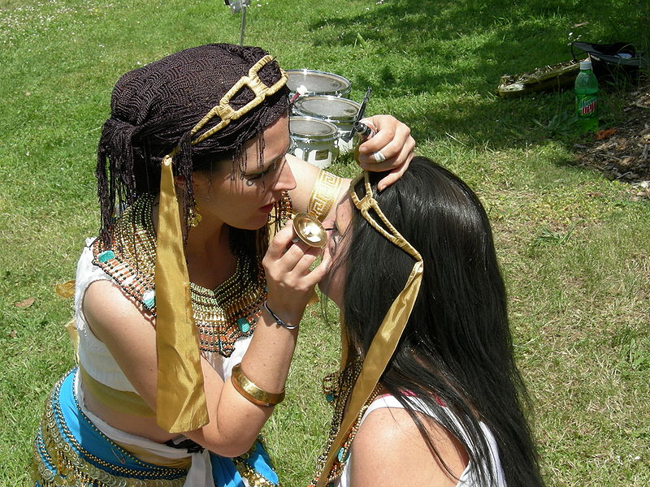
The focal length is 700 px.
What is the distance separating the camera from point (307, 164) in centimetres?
245

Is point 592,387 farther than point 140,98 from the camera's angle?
Yes

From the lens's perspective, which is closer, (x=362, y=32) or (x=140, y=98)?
(x=140, y=98)

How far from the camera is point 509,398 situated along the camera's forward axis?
1930 millimetres

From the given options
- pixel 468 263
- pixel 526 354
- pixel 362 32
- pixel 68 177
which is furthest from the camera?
pixel 362 32

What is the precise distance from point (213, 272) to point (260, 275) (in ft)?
0.53

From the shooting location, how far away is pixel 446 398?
1.77 metres

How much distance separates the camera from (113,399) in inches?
83.4

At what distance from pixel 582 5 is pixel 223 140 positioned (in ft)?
27.2

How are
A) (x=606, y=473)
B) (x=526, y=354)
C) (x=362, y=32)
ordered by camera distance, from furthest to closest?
1. (x=362, y=32)
2. (x=526, y=354)
3. (x=606, y=473)

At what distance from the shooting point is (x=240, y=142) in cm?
184

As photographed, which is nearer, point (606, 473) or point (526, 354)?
point (606, 473)

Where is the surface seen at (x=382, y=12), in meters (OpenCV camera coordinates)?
(0.87, -3.49, 10.63)

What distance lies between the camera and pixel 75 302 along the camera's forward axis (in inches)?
80.6

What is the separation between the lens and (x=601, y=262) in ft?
14.4

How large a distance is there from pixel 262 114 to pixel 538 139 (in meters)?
4.70

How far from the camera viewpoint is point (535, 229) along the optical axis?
486 cm

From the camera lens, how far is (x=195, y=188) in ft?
6.40

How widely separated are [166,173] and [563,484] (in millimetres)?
2337

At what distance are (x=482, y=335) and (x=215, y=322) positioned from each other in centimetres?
80

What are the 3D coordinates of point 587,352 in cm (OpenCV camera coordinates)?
(141, 59, 378)

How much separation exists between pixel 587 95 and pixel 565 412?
11.6ft

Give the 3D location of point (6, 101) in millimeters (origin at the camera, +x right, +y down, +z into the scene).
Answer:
(-3752, -1672, 8305)
